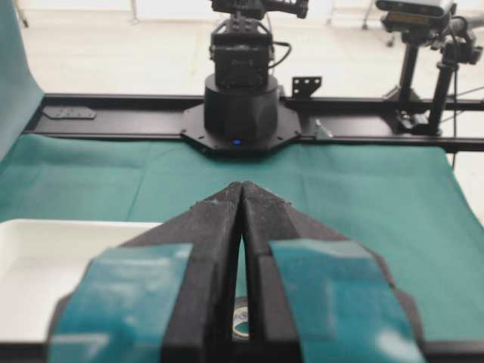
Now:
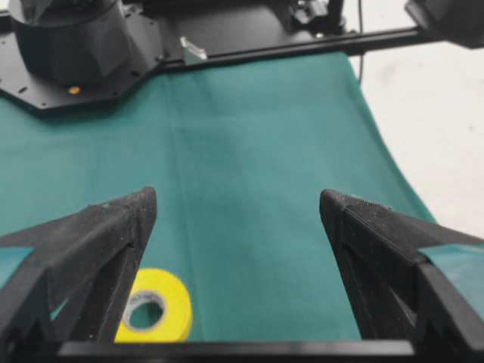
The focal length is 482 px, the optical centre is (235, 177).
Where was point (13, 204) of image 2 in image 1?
[187, 202]
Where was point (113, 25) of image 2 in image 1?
[270, 102]
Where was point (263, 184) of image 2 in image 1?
[371, 216]
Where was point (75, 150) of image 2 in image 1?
[231, 178]
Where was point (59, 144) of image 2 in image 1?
[220, 174]
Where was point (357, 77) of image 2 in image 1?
[450, 165]
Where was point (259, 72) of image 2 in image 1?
[371, 152]
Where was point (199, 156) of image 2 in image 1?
[322, 194]
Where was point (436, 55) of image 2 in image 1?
out of view
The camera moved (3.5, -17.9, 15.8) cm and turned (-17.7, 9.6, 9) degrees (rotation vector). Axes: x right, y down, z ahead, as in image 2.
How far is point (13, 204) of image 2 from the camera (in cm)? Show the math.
In image 1: (187, 202)
Lens distortion: small
Without the rotation = (187, 202) rotated by (17.7, -9.6, -9) degrees = (93, 63)
Shift in y = 63 - 204 = -141 px
Pixels from centre = 63 - 177 = -114 px
Depth = (focal length * move down - pixels from centre * move ahead) / shift = (482 * (-17.9) - (-114) * 15.8) / (-141) = (-8627.8 - (-1801.2)) / (-141) = -6826.6 / (-141) = 48.4 cm
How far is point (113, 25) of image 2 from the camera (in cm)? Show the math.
In image 1: (270, 102)
Lens distortion: small
Without the rotation = (270, 102) rotated by (17.7, -9.6, -9) degrees = (162, -63)
Shift in y = -63 - 25 = -88 px
Pixels from centre = -63 - 177 = -240 px
Depth = (focal length * move down - pixels from centre * move ahead) / shift = (482 * (-17.9) - (-240) * 15.8) / (-88) = (-8627.8 - (-3792)) / (-88) = -4835.8 / (-88) = 55.0 cm
